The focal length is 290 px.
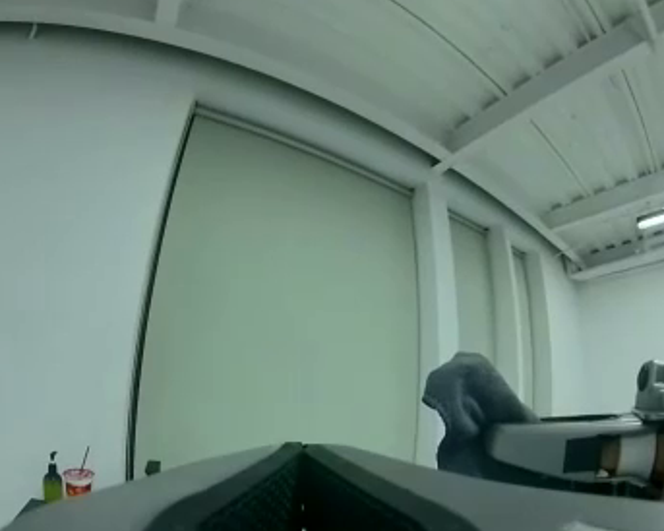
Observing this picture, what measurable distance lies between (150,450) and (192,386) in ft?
1.03

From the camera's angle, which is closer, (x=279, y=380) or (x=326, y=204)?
(x=279, y=380)

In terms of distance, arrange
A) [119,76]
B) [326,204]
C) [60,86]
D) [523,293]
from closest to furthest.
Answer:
1. [60,86]
2. [119,76]
3. [326,204]
4. [523,293]

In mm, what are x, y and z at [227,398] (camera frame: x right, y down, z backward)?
(-429, 550, -1078)

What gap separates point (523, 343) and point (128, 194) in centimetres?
318.2

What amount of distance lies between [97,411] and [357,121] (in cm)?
189.4

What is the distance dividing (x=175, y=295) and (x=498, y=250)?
97.70 inches

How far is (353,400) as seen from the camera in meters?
1.39

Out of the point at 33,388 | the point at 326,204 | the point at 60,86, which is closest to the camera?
the point at 33,388

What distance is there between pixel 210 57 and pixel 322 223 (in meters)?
1.08

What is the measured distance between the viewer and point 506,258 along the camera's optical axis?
92.29 inches

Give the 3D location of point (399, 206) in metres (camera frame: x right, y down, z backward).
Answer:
(0.455, -0.399, -1.963)

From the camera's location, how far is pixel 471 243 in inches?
92.96

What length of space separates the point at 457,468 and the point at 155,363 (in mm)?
1155

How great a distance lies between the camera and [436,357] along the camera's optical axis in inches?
62.91

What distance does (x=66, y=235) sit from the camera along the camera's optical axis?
771 millimetres

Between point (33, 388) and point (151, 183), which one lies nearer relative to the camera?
point (33, 388)

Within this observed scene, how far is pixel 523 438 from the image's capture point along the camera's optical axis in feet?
0.47

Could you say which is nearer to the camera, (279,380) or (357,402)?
(279,380)

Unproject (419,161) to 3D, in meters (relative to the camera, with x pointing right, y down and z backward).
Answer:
(0.581, -0.690, -1.907)

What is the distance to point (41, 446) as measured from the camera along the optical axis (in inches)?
20.99

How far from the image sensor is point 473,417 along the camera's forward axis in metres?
0.16

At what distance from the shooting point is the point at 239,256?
4.206ft
